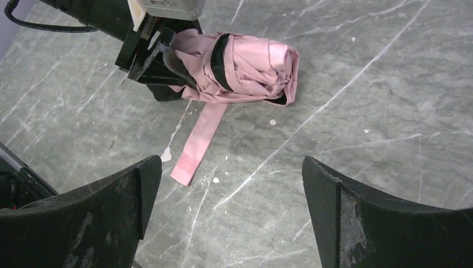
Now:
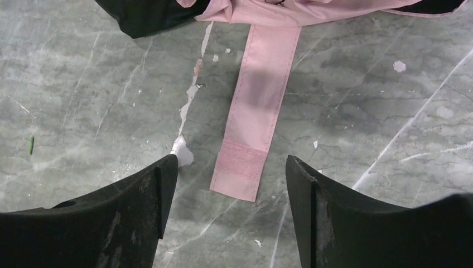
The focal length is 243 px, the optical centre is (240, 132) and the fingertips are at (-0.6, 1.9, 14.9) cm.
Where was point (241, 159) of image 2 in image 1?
[186, 162]
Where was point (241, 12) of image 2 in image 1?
[202, 97]
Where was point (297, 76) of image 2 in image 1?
[223, 123]
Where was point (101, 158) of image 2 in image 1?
[135, 153]
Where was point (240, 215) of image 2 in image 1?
[185, 191]
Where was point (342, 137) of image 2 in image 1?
[240, 156]
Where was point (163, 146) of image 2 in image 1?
[160, 150]
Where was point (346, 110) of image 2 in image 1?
[243, 142]
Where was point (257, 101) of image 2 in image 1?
[202, 134]
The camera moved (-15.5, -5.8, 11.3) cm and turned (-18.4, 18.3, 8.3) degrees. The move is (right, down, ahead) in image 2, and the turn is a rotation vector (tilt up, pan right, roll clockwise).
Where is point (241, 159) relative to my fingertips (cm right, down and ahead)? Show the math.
Same point in image 1: (186, 162)
Lens distortion: small
With the camera's turn undone = (186, 162) rotated by (18.4, -18.3, -8.3) degrees = (94, 96)
Shift in x = 94 − 241 = -147 px
Pixels from centre = 94 − 240 = -146 px
Depth = (focal length × move right − pixels from centre × move ahead) / shift = (243 × (-15.5) − (-146) × 11.3) / (-147) = (-3766.5 − (-1649.8)) / (-147) = -2116.7 / (-147) = 14.4 cm
Right of the camera = (x − centre x) × depth / focal length = (241 − 240) × 14.4 / 243 = 0.1 cm
Down from the camera = (y − centre y) × depth / focal length = (159 − 132) × 14.4 / 243 = 1.6 cm
From the fingertips = (right, down, depth) − fingertips = (0.1, 1.6, 14.4) − (-0.6, 1.9, 14.9) = (0.7, -0.3, -0.5) cm
Between the fingers? yes
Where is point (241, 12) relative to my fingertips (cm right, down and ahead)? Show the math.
Same point in image 1: (202, 97)
Lens distortion: small
With the camera's turn undone = (202, 97) rotated by (18.4, -18.3, -8.3) degrees = (92, 14)
Shift in x = 92 − 241 = -149 px
Pixels from centre = 92 − 240 = -148 px
Depth = (focal length × move right − pixels from centre × move ahead) / shift = (243 × (-15.5) − (-148) × 11.3) / (-149) = (-3766.5 − (-1672.4)) / (-149) = -2094.1 / (-149) = 14.1 cm
Right of the camera = (x − centre x) × depth / focal length = (241 − 240) × 14.1 / 243 = 0.1 cm
Down from the camera = (y − centre y) × depth / focal length = (12 − 132) × 14.1 / 243 = -7.0 cm
From the fingertips = (right, down, depth) − fingertips = (0.1, -7.0, 14.1) − (-0.6, 1.9, 14.9) = (0.7, -8.9, -0.8) cm
Between the fingers? no
